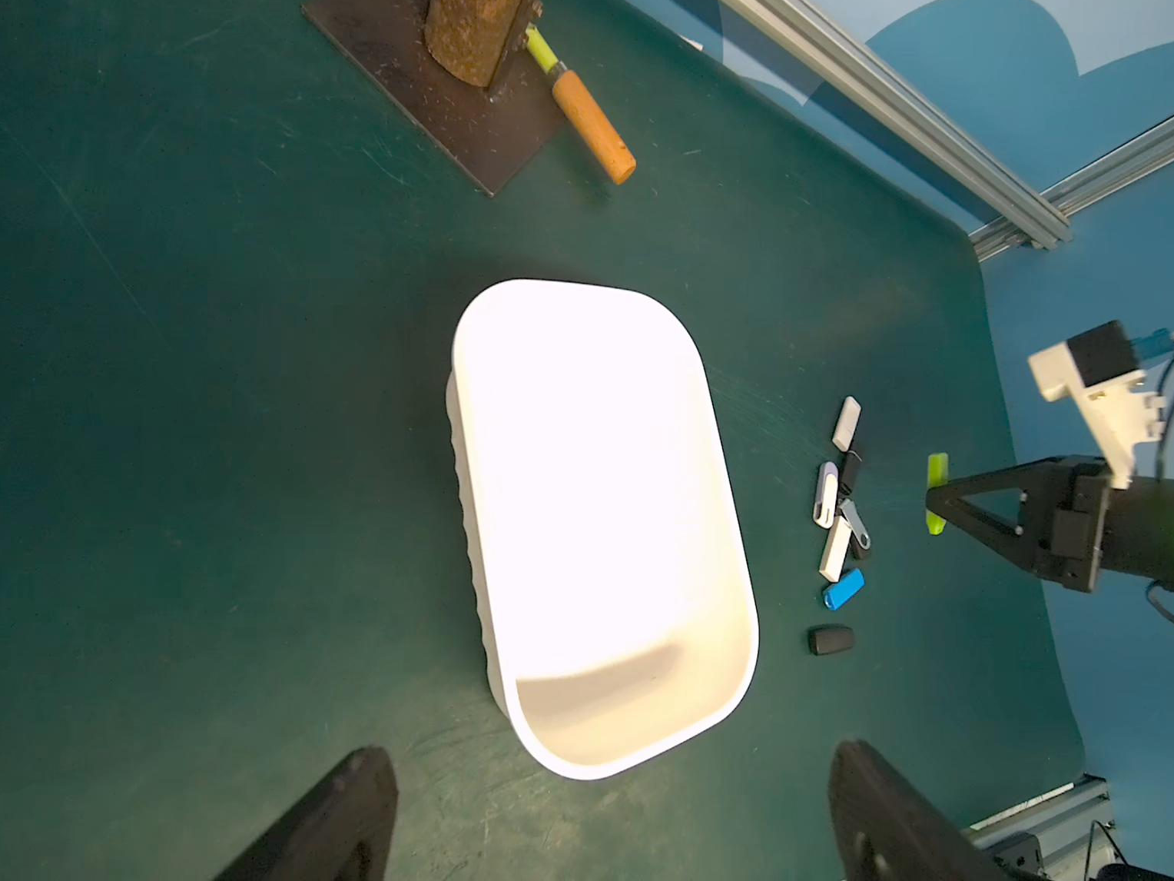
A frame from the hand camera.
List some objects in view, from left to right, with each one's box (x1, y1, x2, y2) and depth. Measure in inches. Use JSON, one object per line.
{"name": "white plastic bin", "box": [447, 280, 758, 779], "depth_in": 13.0}
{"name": "knife with orange handle", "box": [526, 25, 636, 185], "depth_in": 14.7}
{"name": "white USB flash drive", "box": [812, 462, 838, 529], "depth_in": 18.0}
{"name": "white USB flash drive", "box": [820, 515, 852, 583], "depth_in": 17.8}
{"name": "blue USB flash drive", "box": [823, 568, 864, 610], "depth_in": 17.2}
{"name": "white USB flash drive", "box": [832, 397, 861, 452], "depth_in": 19.5}

